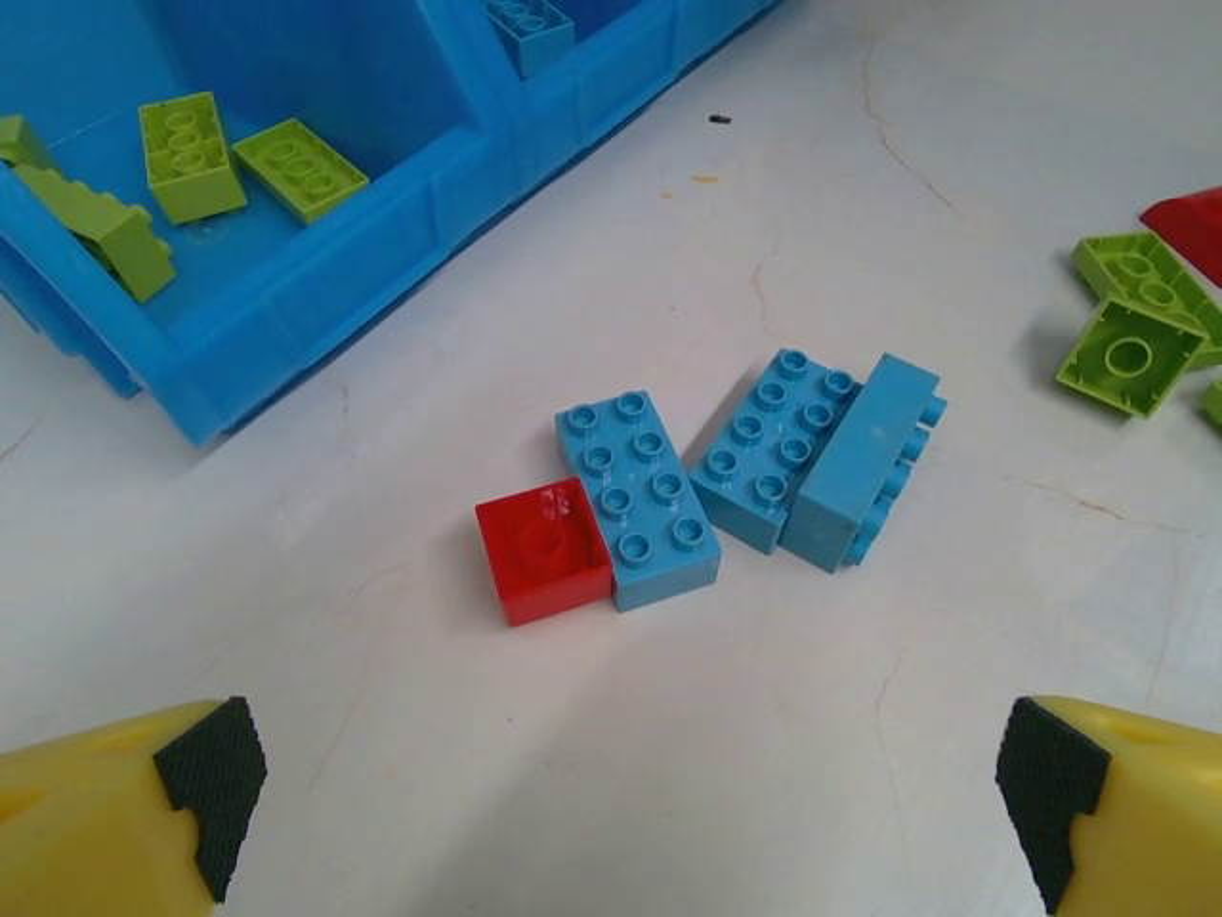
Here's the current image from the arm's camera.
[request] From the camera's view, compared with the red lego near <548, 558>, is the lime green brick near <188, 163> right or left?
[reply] Left.
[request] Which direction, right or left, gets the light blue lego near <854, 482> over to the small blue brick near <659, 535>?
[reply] Left.
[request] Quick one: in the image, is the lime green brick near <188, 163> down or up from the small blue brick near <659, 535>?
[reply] Up.
